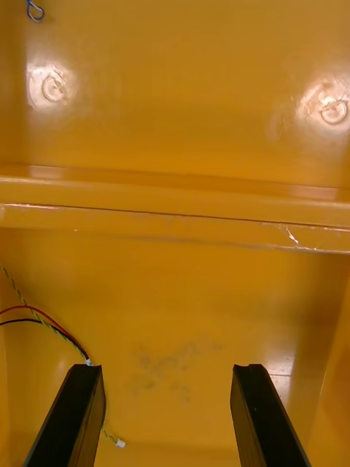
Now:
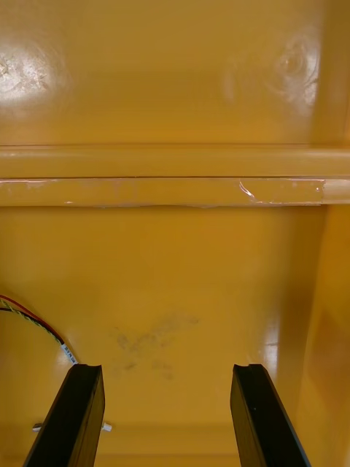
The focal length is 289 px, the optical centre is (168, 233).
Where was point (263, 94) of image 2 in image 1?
[304, 138]
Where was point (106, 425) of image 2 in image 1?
[119, 441]
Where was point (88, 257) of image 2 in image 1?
[120, 279]
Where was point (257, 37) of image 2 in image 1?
[303, 85]
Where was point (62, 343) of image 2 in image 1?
[87, 358]
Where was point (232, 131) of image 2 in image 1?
[271, 171]
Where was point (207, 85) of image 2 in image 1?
[251, 126]
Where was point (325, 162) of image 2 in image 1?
out of view
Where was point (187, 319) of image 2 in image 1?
[210, 345]
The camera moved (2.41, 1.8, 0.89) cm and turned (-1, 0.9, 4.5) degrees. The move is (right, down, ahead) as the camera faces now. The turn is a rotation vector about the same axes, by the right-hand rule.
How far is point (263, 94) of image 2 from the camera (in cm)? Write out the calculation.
Same point in image 1: (304, 138)
Lens distortion: small
Without the rotation = (304, 138) rotated by (1, -0.9, -4.5) degrees = (291, 123)
Parallax in y = 123 - 94 = 29 px
Pixels from centre = 123 - 233 = -110 px
Depth = (focal length × move down - pixels from centre × move ahead) / parallax = (289 × 1.8 - (-110) × 0.89) / 29 = (520.2 - (-97.9)) / 29 = 618.1 / 29 = 21.3 cm
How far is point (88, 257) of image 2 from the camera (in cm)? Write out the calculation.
Same point in image 1: (120, 279)
Lens distortion: small
Without the rotation = (120, 279) rotated by (1, -0.9, -4.5) degrees = (119, 278)
Parallax in x = 119 - 88 = 31 px
Pixels from centre = 119 - 168 = -49 px
Depth = (focal length × move right - pixels from centre × move ahead) / parallax = (289 × 2.41 - (-49) × 0.89) / 31 = (696.49 - (-43.61)) / 31 = 740.1 / 31 = 23.9 cm
